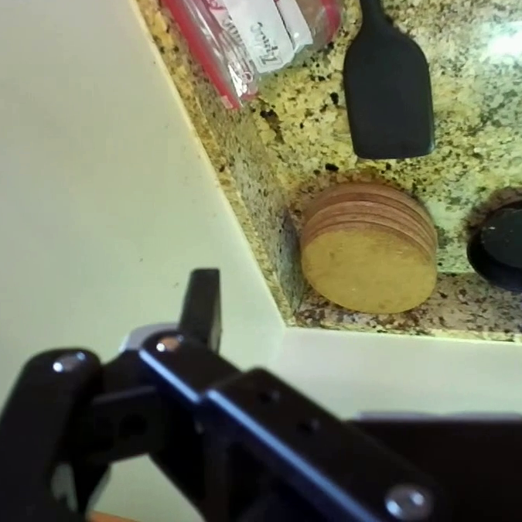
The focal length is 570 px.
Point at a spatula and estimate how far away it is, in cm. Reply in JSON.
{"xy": [385, 66], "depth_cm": 60.7}
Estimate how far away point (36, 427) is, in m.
0.091
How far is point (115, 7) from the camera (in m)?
0.506
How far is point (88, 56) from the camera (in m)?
0.474
